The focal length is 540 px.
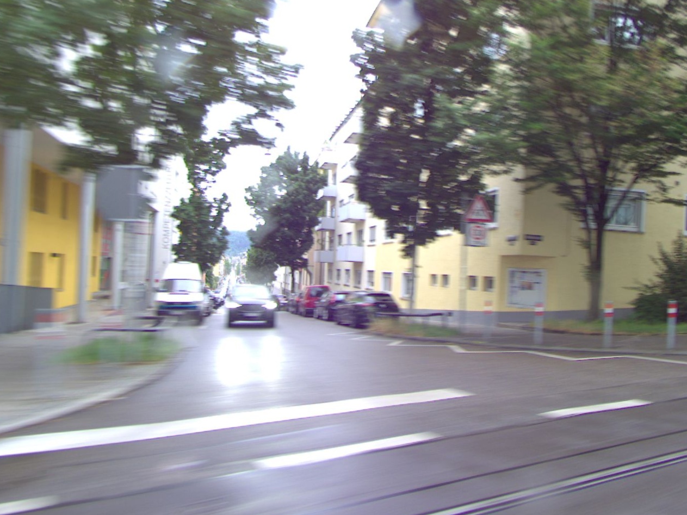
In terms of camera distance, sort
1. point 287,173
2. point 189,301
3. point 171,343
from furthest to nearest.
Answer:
1. point 287,173
2. point 189,301
3. point 171,343

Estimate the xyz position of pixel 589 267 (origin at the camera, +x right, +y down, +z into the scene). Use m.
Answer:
(7.18, 0.28, 15.69)

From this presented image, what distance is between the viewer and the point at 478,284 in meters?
19.5

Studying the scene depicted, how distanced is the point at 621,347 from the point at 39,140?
18024 millimetres

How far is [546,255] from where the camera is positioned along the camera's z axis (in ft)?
57.1

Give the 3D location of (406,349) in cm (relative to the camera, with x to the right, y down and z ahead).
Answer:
(123, 175, 1056)

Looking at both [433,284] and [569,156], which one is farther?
[433,284]

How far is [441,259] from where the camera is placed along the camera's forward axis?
909 inches

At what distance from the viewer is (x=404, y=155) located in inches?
730

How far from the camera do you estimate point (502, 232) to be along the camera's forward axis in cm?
1799

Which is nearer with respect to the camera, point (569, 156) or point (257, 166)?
point (569, 156)

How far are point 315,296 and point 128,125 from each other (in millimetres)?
20808

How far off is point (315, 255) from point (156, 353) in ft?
135

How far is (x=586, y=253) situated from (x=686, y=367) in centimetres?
767

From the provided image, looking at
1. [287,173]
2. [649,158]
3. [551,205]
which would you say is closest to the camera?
[649,158]

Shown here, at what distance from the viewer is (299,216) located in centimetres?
4484

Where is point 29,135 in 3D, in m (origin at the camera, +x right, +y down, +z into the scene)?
(-10.03, -3.75, 17.03)

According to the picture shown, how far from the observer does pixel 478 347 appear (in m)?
10.9

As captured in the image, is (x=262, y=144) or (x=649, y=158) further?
(x=649, y=158)

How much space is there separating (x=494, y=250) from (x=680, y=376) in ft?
36.1

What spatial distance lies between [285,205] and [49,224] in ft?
73.2

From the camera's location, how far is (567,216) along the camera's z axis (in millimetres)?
17402

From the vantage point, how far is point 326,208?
53.0m
